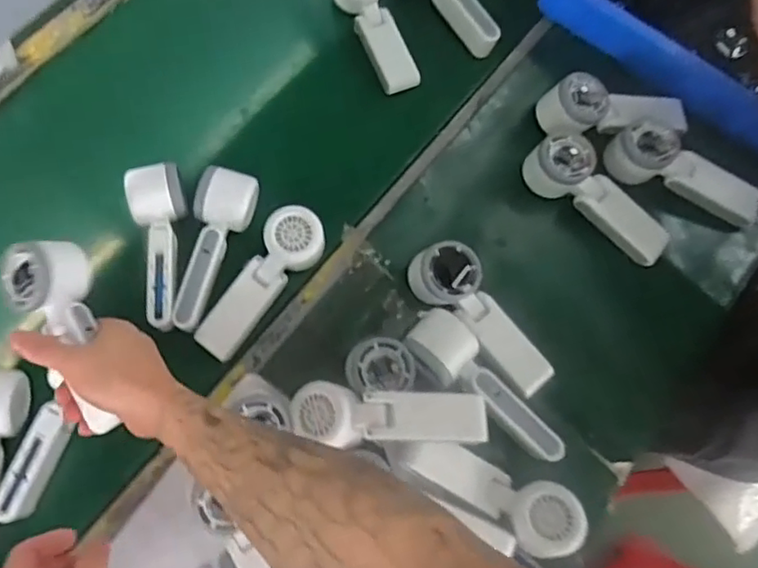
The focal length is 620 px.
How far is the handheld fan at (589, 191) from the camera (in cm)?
66.6
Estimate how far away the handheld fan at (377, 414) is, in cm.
54.6
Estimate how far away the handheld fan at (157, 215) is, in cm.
62.5
